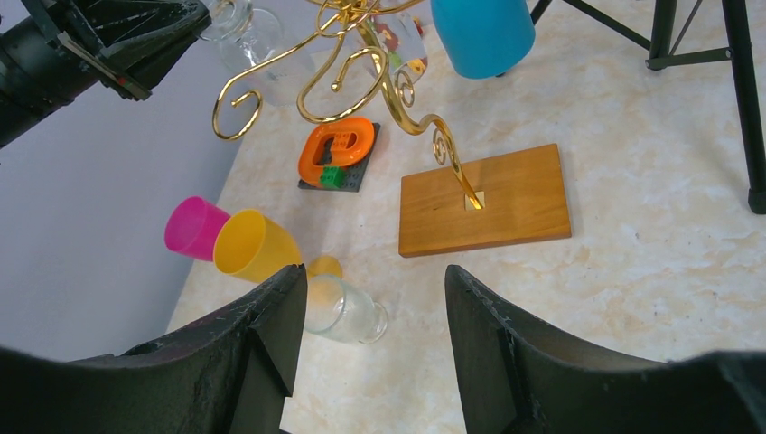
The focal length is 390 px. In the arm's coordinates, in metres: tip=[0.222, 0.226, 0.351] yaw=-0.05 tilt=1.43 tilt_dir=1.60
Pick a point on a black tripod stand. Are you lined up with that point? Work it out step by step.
Black tripod stand: pixel (738, 53)
Spot straight below the gripper: (532, 385)
Offset right in the image ≈ 0.228 m
Offset up in the image ≈ 0.216 m
Image right, in the arm's axes = (cos(yaw), sin(yaw)) = (cos(-0.05), sin(-0.05)) = (0.999, -0.050)
Image up, in the arm's axes = (-sin(yaw), cos(yaw)) = (0.050, 0.999)
Move = offset right * image right + offset up * image up = 0.228 * (0.999, -0.050) + 0.216 * (0.050, 0.999) = (0.239, 0.204) m
Goal = tip + move = (0.222, 0.226) + (0.239, 0.204) = (0.461, 0.430) m
Length of the move = sqrt(0.239^2 + 0.204^2) = 0.314 m
Lined up (within 0.02 m)? 0.314 >= 0.02, so no
